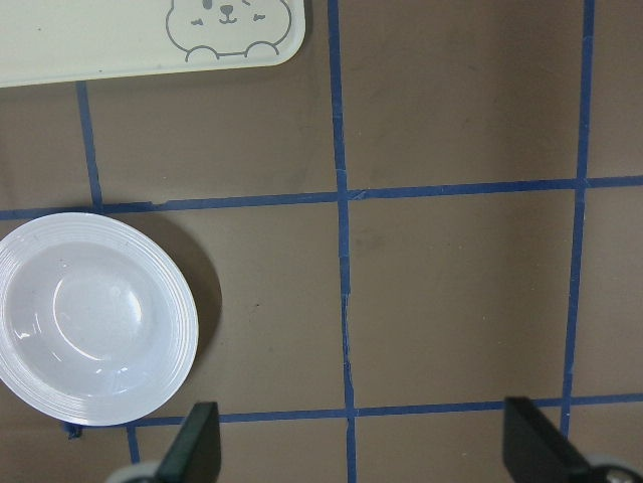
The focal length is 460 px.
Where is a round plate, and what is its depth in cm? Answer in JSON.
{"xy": [98, 326], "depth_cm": 48.3}
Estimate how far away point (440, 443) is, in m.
0.519
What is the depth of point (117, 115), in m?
0.448
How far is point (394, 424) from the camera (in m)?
0.514
